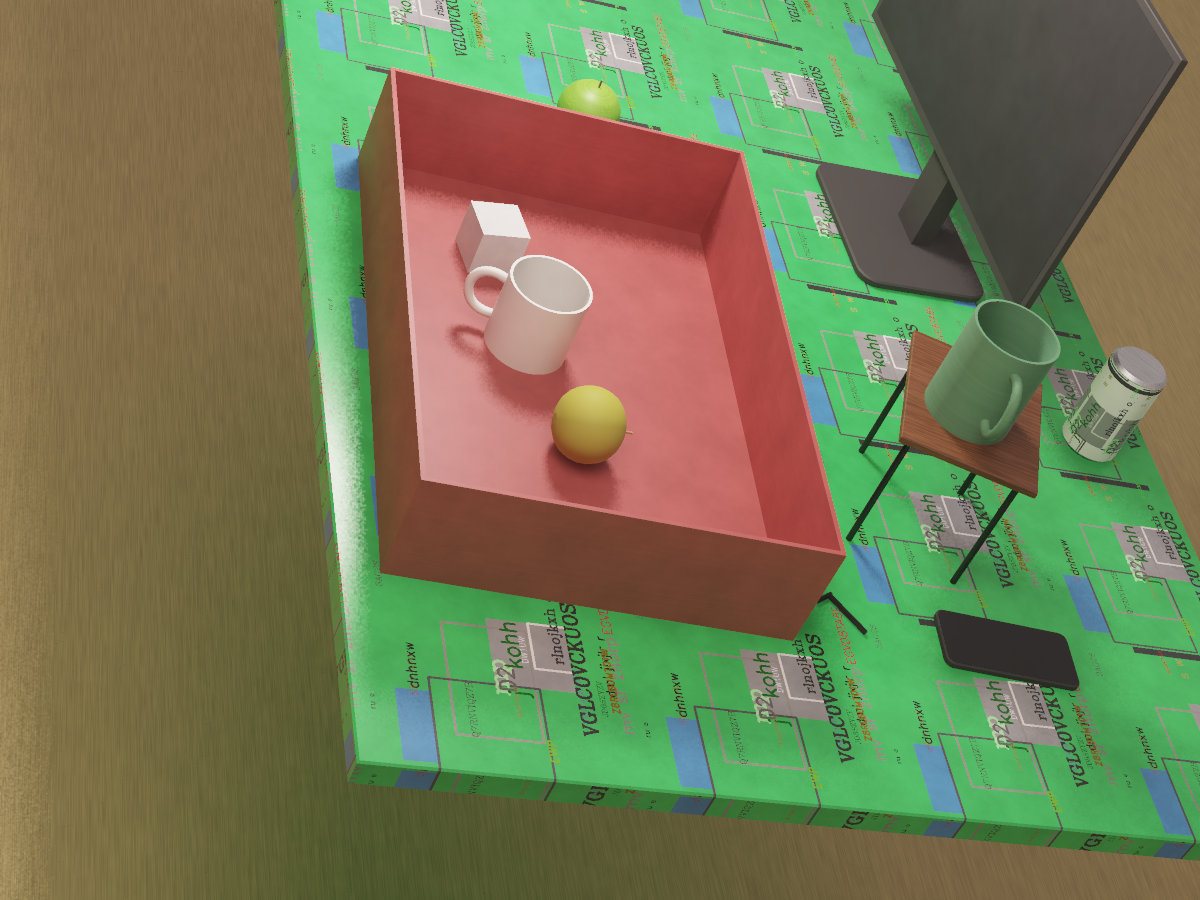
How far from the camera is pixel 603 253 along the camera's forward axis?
2.405m

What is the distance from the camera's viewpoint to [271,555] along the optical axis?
2.905m

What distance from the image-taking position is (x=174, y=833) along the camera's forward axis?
2545 millimetres

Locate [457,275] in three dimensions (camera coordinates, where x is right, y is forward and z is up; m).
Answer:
(-0.146, 2.286, 0.179)

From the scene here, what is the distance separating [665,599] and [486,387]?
304 millimetres

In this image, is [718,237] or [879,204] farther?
[879,204]

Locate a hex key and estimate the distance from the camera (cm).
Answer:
(843, 611), 213.0 cm

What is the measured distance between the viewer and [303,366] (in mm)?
3187

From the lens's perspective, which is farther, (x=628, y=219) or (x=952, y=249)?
(x=952, y=249)

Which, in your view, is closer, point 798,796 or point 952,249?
point 798,796

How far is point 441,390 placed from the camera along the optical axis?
215.0 centimetres

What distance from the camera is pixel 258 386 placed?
312.4 centimetres

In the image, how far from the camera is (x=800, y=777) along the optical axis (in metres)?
1.958

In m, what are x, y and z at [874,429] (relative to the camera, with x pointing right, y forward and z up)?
(0.283, 2.299, 0.021)

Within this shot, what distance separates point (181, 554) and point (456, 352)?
79.5 centimetres

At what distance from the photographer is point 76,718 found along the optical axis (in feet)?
8.563

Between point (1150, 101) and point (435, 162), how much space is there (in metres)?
0.744

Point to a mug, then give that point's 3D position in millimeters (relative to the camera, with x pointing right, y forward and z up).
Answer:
(533, 312), at (-65, 2165, 134)

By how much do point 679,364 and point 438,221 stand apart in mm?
295
